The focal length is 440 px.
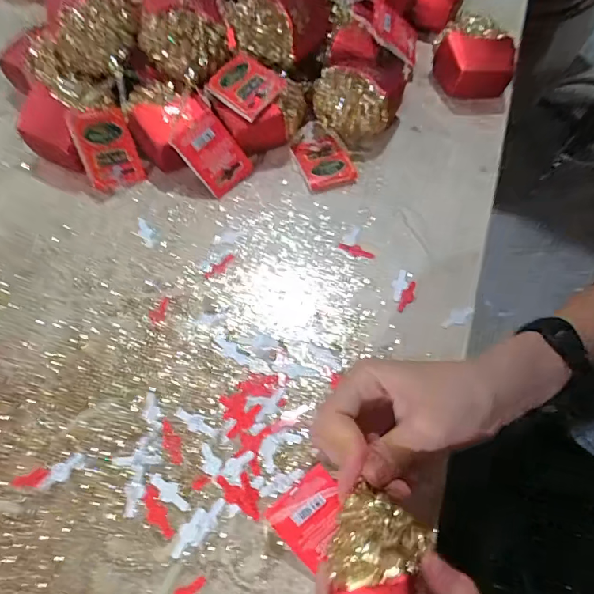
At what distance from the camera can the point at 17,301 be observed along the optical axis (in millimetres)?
336

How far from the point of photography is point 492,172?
0.422 m

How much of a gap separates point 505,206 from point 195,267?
1.225 m

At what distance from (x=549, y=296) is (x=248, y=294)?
3.837 feet

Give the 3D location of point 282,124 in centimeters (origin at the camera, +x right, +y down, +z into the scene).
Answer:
(-1.3, -15.1, 41.0)

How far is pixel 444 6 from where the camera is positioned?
1.683ft

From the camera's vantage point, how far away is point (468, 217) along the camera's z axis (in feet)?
1.310

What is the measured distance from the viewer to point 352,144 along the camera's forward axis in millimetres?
432

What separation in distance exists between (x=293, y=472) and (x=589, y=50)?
191.7cm

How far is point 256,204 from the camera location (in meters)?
0.398

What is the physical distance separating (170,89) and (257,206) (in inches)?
4.90

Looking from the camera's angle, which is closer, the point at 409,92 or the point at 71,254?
the point at 71,254

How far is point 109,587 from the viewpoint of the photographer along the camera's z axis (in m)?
0.240

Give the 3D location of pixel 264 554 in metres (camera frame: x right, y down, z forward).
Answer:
(-0.020, 0.155, 0.251)

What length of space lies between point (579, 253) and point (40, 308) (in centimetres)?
139.5

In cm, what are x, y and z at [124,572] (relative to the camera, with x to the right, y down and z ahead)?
(-10.2, 16.3, 24.4)

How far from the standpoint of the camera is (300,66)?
17.26 inches

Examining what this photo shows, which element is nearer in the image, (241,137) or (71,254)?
(71,254)

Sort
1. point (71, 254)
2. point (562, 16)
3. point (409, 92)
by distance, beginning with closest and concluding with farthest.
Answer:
point (71, 254) → point (409, 92) → point (562, 16)

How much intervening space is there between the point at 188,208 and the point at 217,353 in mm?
142

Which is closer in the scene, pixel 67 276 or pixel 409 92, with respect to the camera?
pixel 67 276

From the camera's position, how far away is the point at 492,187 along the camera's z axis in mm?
412

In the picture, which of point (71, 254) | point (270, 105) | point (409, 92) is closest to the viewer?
point (71, 254)
